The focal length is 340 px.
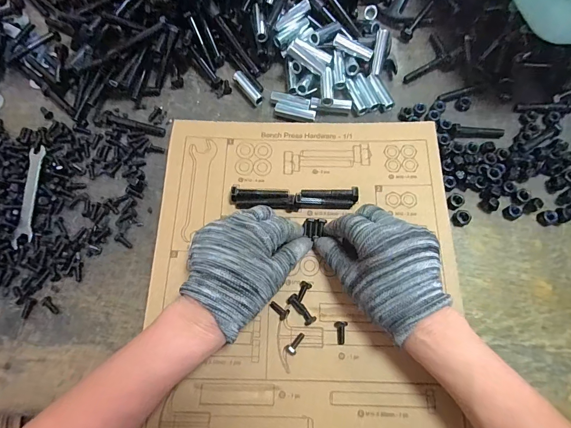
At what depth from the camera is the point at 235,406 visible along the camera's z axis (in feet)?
0.98

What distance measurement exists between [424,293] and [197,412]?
21.9 cm

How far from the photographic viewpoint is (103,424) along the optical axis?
236 millimetres

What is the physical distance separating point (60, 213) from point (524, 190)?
52.1 centimetres

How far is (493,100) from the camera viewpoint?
1.393 feet

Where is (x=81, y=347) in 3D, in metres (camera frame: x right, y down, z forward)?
(-0.205, 0.133, 0.341)

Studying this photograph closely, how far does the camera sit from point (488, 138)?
397 mm

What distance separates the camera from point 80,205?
0.39 meters

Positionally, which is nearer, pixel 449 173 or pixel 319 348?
pixel 319 348

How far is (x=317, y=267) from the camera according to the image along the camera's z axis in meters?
0.34

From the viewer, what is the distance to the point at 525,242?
0.36 meters

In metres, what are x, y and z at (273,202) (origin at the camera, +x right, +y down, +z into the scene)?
(-0.012, -0.012, 0.351)

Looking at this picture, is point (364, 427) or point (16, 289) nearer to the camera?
point (364, 427)

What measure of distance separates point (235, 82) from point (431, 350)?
36.7cm

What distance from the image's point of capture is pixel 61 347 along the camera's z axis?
340 mm

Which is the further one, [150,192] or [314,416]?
[150,192]

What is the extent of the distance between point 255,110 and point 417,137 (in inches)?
7.80

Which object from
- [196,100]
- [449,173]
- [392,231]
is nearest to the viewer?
[392,231]

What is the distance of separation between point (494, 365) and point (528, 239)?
6.90 inches

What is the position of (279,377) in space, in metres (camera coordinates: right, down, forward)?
(-0.005, 0.148, 0.307)

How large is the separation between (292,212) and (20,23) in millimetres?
482

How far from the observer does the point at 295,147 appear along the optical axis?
384 mm

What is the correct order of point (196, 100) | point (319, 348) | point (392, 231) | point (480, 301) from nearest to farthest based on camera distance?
point (392, 231)
point (319, 348)
point (480, 301)
point (196, 100)
